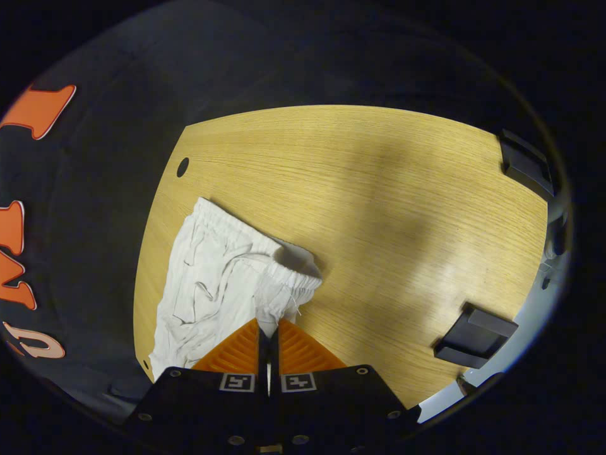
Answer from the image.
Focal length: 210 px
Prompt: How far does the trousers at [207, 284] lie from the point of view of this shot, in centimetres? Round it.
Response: 26 centimetres

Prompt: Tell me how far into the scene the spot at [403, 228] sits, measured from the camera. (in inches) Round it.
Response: 7 inches

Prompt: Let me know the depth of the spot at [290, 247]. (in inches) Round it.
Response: 8 inches

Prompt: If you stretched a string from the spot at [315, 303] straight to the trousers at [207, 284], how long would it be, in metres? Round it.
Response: 0.17 metres

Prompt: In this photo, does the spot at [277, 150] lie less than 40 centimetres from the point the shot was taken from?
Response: Yes

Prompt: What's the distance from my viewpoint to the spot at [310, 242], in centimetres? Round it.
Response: 22 centimetres

